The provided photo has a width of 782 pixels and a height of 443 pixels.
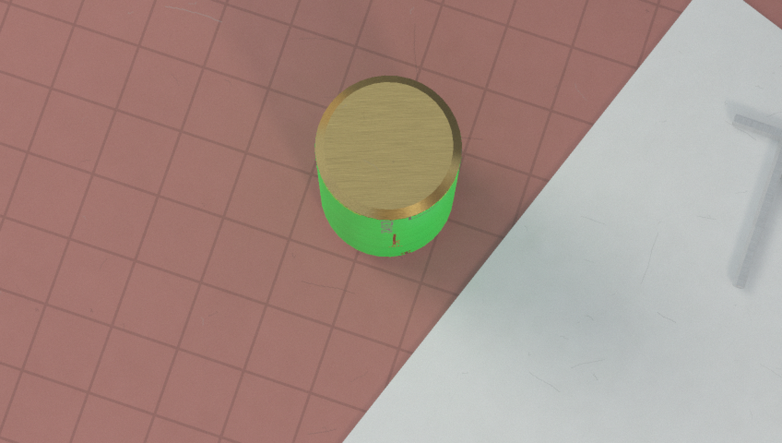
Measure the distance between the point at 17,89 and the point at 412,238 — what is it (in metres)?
0.22

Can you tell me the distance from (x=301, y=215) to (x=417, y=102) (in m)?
0.14

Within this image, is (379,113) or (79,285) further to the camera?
(79,285)

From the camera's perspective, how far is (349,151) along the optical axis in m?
1.07

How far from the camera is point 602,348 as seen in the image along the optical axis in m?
1.17

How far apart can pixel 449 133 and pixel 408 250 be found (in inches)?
4.55

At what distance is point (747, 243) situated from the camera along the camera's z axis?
117.8 centimetres

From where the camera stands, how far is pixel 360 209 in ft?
3.49

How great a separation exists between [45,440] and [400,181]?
0.777ft

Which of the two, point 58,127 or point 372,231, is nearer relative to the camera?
point 372,231

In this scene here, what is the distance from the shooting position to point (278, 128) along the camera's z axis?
3.909 feet

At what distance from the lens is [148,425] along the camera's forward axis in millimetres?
1167

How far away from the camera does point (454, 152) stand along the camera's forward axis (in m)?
1.07

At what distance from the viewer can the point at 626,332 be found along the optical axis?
3.853 feet

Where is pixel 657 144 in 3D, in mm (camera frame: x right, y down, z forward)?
(133, -38, 1190)

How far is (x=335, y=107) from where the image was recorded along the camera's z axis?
1069mm

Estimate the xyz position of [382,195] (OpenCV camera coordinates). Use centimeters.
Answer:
(-0.4, -1.2, 106.3)

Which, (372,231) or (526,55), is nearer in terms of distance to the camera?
(372,231)

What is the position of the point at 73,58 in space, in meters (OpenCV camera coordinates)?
(-0.159, -0.082, 1.196)

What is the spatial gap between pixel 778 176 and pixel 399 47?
19.9 centimetres
